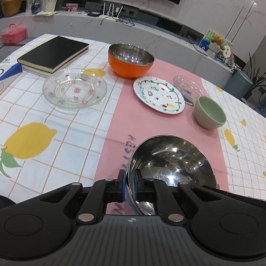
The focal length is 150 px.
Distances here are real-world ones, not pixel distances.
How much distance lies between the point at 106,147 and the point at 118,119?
2.87 inches

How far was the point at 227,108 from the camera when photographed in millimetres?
510

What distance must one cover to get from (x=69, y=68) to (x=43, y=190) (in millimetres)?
322

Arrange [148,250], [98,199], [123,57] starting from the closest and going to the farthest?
[148,250] → [98,199] → [123,57]

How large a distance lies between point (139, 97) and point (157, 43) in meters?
1.276

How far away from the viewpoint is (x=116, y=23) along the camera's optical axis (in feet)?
3.861

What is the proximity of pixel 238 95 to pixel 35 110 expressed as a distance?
1794 millimetres

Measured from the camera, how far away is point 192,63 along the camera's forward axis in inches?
55.81

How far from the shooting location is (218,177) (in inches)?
11.61

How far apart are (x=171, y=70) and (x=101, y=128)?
1.297ft

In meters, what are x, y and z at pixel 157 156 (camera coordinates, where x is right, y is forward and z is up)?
(0.035, 0.209, -0.032)

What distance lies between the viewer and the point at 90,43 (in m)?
0.501

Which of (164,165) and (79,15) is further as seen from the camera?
(79,15)

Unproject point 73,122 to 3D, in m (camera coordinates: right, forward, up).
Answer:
(-0.111, 0.270, 0.021)

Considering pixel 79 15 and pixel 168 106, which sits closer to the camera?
pixel 168 106

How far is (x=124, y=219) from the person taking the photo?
0.058 meters

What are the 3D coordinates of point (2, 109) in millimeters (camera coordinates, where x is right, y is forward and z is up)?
(-275, 231, 51)

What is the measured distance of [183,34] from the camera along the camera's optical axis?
1418mm

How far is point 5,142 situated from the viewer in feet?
0.657

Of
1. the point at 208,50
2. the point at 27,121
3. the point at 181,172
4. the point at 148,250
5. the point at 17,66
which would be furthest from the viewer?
the point at 208,50

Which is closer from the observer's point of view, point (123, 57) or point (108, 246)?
point (108, 246)

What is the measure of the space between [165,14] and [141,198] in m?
1.766

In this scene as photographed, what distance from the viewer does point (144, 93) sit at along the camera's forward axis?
0.377 meters
